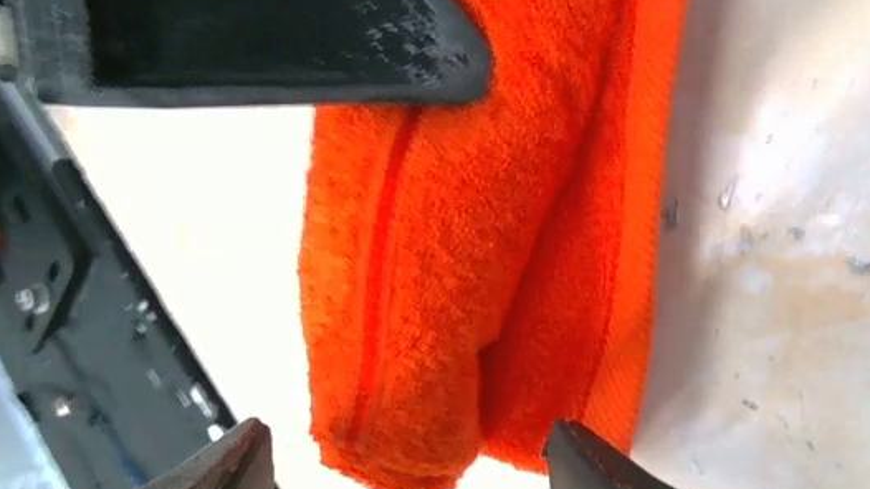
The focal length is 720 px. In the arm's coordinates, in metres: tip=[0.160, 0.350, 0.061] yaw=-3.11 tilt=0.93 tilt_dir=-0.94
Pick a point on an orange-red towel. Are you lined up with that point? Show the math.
Orange-red towel: pixel (480, 213)
Spot straight below the gripper: (421, 430)
Offset right in the picture ≈ 0.009 m
Offset up in the picture ≈ 0.045 m
Picture right, in the arm's axes = (cos(yaw), sin(yaw)) = (cos(-3.11), sin(-3.11)) = (-1.000, -0.032)
Picture up, in the arm's axes = (-sin(yaw), cos(yaw)) = (0.032, -1.000)
Move = offset right × picture right + offset up × picture up = 0.009 × (-1.000, -0.032) + 0.045 × (0.032, -1.000) = (-0.008, -0.045) m
New position = tip + move = (0.160, 0.350) + (-0.008, -0.045) = (0.152, 0.305) m
Length of the move = √((-0.008)² + (-0.045)²) = 0.046 m
Lined up (within 0.02 m)? 0.046 ≥ 0.02, so no
